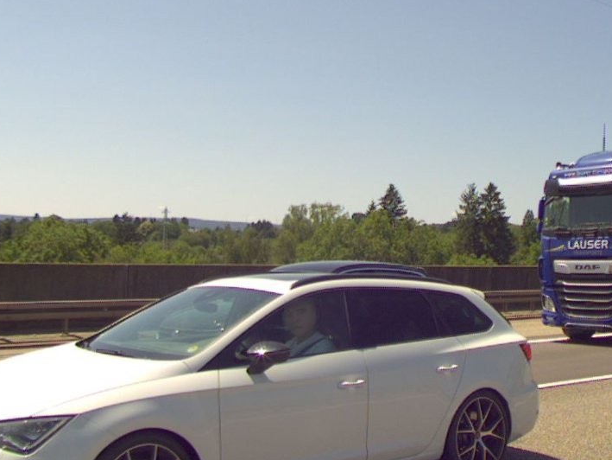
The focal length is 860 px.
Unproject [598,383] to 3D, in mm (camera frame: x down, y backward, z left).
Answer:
(1882, -10770, -3734)

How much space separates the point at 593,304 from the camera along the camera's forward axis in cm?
1623

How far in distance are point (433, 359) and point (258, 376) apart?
4.74 feet

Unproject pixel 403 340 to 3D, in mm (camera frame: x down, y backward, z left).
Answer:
(692, -5563, -640)

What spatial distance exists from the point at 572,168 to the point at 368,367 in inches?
501

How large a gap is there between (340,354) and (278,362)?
1.53 ft

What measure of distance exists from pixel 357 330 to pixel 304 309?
1.33 feet

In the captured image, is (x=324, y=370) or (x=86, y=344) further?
(x=86, y=344)

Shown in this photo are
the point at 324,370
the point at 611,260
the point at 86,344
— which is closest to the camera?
the point at 324,370

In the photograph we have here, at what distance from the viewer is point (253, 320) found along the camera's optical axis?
5011mm

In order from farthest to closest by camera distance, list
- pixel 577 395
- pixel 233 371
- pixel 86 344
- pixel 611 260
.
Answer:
pixel 611 260 > pixel 577 395 > pixel 86 344 > pixel 233 371

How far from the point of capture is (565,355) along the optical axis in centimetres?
1399

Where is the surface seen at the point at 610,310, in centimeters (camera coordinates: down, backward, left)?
(147, -1600, -576)

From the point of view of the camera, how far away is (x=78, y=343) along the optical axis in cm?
556

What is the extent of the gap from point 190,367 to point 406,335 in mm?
1638

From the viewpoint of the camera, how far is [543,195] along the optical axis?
690 inches

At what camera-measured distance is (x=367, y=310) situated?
5.46 meters

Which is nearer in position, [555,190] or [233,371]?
[233,371]

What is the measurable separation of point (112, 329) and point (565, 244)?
12595 millimetres

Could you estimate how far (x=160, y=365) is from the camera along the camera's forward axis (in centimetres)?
459

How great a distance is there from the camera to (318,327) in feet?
18.4

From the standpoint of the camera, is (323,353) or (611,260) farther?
(611,260)

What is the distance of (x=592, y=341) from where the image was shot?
16.6 meters
